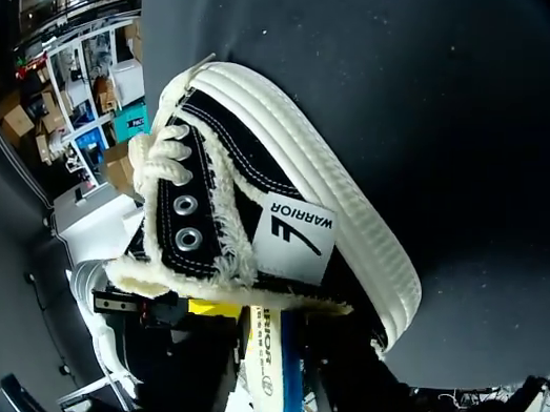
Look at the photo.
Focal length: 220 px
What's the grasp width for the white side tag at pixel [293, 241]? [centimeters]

I'd put it at 3.2cm.

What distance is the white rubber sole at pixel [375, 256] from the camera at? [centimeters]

Around 9.0cm.

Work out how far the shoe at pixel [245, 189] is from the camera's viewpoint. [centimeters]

Estimated at 10.2cm.

